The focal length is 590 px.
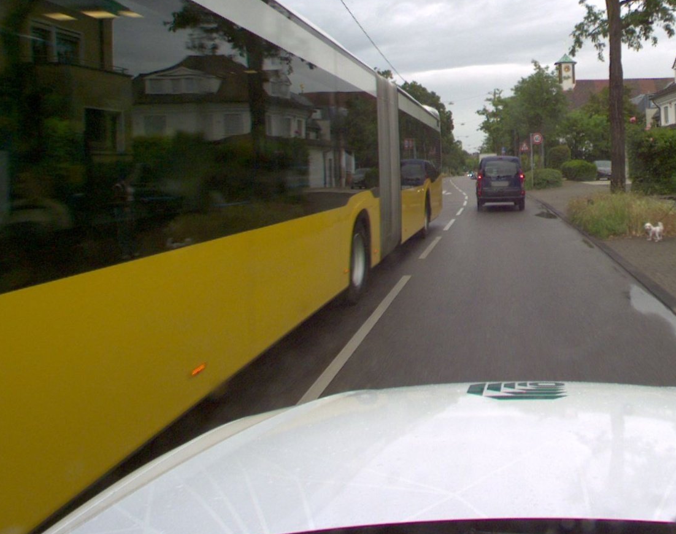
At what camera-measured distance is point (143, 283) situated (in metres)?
3.12

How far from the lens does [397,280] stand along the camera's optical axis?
818 cm

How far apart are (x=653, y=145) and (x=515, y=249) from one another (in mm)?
15608

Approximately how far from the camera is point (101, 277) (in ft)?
9.32

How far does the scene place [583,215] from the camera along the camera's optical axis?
1263 centimetres

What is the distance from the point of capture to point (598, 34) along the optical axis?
14.4 meters

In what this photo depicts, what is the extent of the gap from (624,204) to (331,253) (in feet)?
25.2

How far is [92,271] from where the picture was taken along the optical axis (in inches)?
110

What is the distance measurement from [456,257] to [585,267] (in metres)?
2.26

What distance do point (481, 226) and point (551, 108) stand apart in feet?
71.2

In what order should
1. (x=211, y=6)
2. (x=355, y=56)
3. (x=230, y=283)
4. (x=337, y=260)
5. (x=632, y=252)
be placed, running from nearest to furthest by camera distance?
(x=211, y=6)
(x=230, y=283)
(x=337, y=260)
(x=355, y=56)
(x=632, y=252)

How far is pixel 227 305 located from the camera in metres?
3.87

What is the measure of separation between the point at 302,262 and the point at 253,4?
1997mm

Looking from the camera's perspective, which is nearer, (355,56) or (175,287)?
(175,287)

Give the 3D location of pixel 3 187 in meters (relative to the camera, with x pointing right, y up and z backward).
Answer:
(-1.60, 0.44, -3.57)

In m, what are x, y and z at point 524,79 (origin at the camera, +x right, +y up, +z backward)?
(11.12, 10.99, -33.55)

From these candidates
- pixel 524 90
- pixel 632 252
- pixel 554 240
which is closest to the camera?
pixel 632 252

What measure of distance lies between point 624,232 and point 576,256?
2236mm

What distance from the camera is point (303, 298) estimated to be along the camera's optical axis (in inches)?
205

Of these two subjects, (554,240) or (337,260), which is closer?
(337,260)

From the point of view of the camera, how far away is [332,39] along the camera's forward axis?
5995 mm

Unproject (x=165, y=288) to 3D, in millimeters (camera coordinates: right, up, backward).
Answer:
(-770, -74, -3286)
